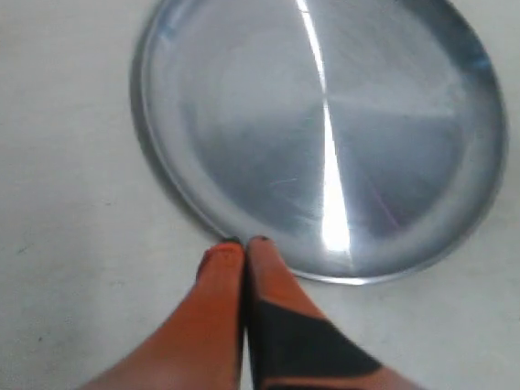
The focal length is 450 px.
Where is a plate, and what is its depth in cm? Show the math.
Location: (250, 115)
Edges: (134, 117), (504, 117)
Size in pixels = 504 − 134 = 370 px
Actual size ≈ 25.4 cm
Depth = focal length × actual size / size in pixels = 450 × 25.4 / 370 = 30.9 cm
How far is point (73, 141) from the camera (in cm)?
27.4
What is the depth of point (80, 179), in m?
0.268
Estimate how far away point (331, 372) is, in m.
0.062
